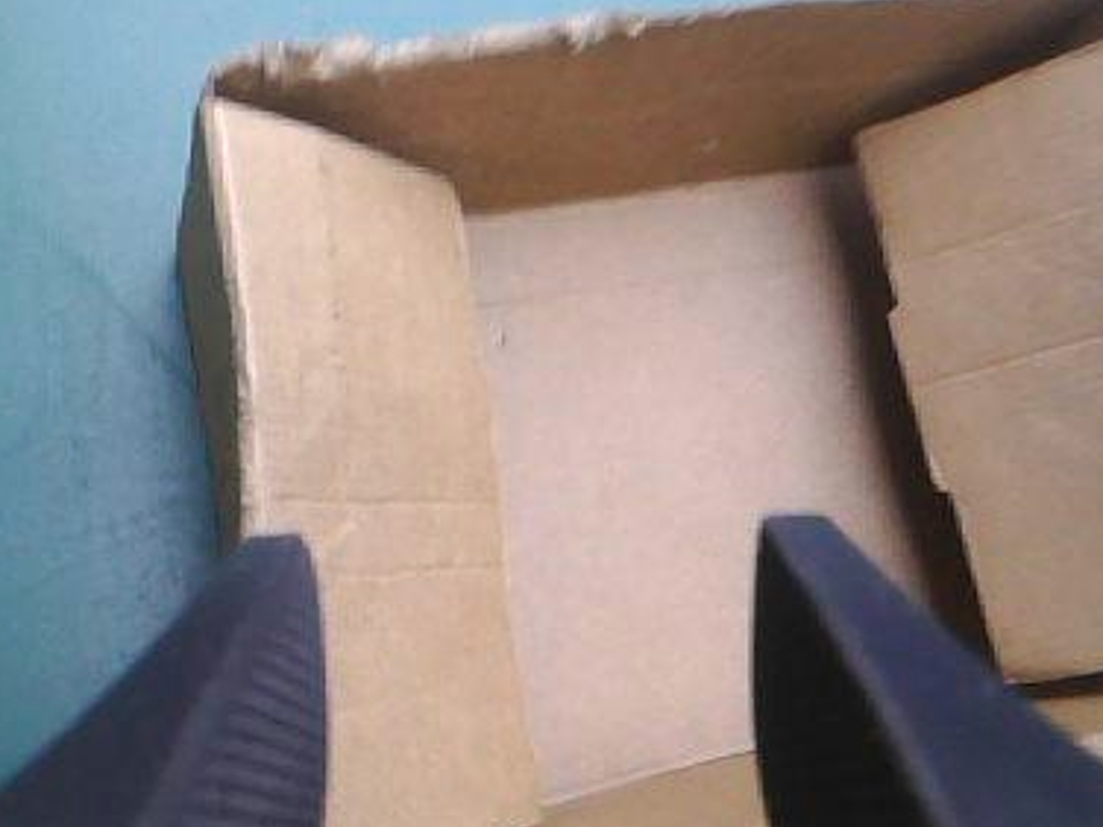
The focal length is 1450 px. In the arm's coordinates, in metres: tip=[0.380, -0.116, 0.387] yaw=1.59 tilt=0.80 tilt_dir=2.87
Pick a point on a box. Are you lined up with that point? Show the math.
Box: at (538, 291)
Where the gripper would land if lowered straight down: (211, 793)
Offset right in the picture ≈ 0.094 m
Offset up in the picture ≈ 0.150 m
Picture right, in the arm's axes = (cos(yaw), sin(yaw)) = (cos(1.59), sin(1.59)) = (-0.019, 1.000)
Picture up, in the arm's axes = (-sin(yaw), cos(yaw)) = (-1.000, -0.019)
Move = offset right * picture right + offset up * picture up = 0.094 * (-0.019, 1.000) + 0.150 * (-1.000, -0.019) = (-0.152, 0.091) m
Target = tip + move = (0.380, -0.116) + (-0.152, 0.091) = (0.228, -0.025) m
Length of the move = sqrt((-0.152)^2 + 0.091^2) = 0.177 m
Lined up (within 0.02 m)? 0.177 >= 0.02, so no
